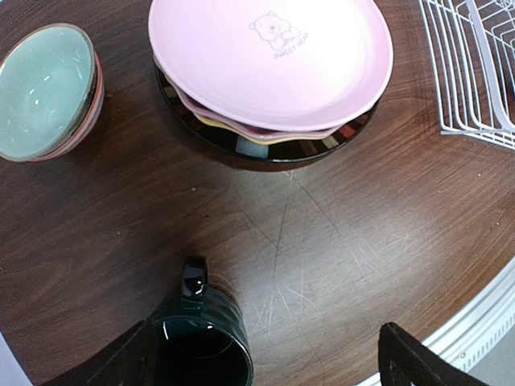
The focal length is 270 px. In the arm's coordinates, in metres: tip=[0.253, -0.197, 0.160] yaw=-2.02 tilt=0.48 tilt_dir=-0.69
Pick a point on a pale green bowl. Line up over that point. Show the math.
Pale green bowl: at (47, 72)
Where the gripper would land: (246, 265)
Error right in the picture ≈ -0.179 m
Error up in the picture ≈ 0.166 m
Picture right, in the arm's axes = (cos(yaw), sin(yaw)) = (cos(-2.02), sin(-2.02)) = (-0.434, -0.901)
Picture up, in the arm's axes = (-sin(yaw), cos(yaw)) = (0.901, -0.434)
Move = error right × picture right + error up × picture up = -0.179 × (-0.434, -0.901) + 0.166 × (0.901, -0.434) = (0.227, 0.089) m
Target = tip + move = (0.253, -0.197) + (0.227, 0.089) = (0.480, -0.108) m
Length of the move = √(0.227² + 0.089²) = 0.244 m
Lined up already (within 0.02 m)? 0.244 ≥ 0.02, so no
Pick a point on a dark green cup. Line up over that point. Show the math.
Dark green cup: at (191, 333)
Where the gripper would land: (246, 265)
Error right in the picture ≈ -0.054 m
Error up in the picture ≈ -0.067 m
Picture right, in the arm's axes = (cos(yaw), sin(yaw)) = (cos(-2.02), sin(-2.02)) = (-0.434, -0.901)
Picture up, in the arm's axes = (-sin(yaw), cos(yaw)) = (0.901, -0.434)
Move = error right × picture right + error up × picture up = -0.054 × (-0.434, -0.901) + (-0.067) × (0.901, -0.434) = (-0.037, 0.078) m
Target = tip + move = (0.253, -0.197) + (-0.037, 0.078) = (0.216, -0.119) m
Length of the move = √((-0.037)² + 0.078²) = 0.086 m
Lined up already (within 0.02 m)? 0.086 ≥ 0.02, so no
